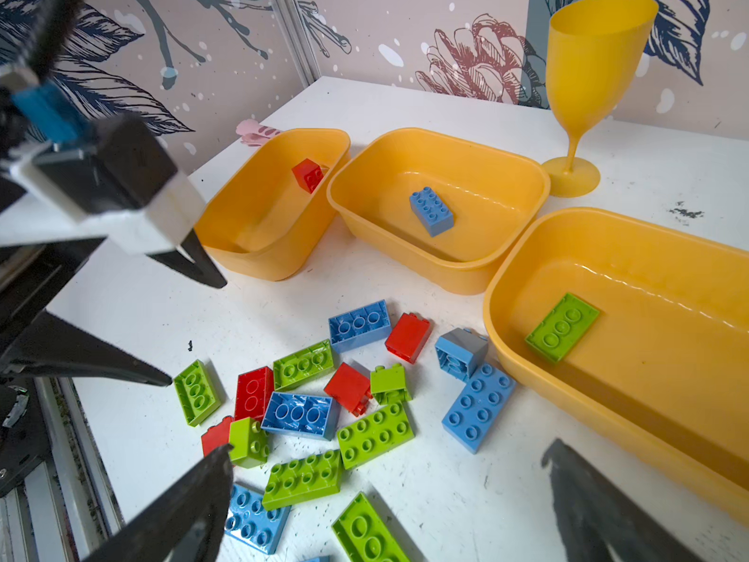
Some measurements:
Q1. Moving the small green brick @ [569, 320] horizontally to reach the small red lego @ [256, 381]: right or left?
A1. Left

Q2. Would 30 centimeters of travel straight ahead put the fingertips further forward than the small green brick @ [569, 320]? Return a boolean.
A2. True

